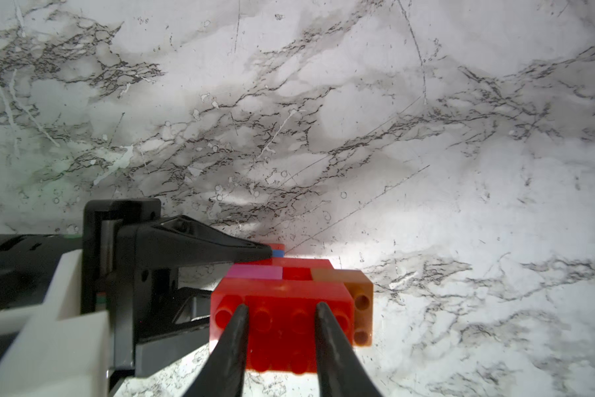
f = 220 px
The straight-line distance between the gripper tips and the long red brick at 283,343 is 8 mm.
